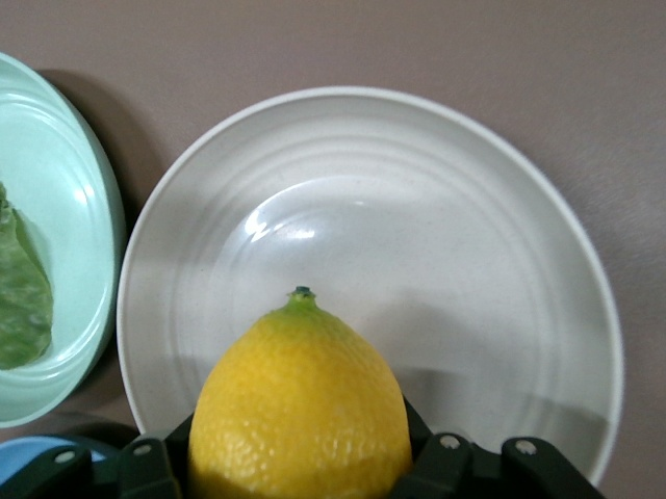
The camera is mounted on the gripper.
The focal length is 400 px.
So how far away from us is the lemon @ (303,415) in this picture?
97 mm from the camera.
So how far away from us is the point at (344,116) in this picture?
157 mm from the camera.
So how far away from us is the point at (218,200) in this picture?
178 mm from the camera.
So how far away from us is the point at (121,432) in this picture?
230 mm from the camera.
So how far away from us is the point at (127,282) in this picture?
184 mm from the camera.
So how far away from us is the point at (293,416) in this picture?
96 mm from the camera.
What is the direct line distance between the lemon @ (303,415) and the point at (293,416)?
Somewhere around 2 mm.
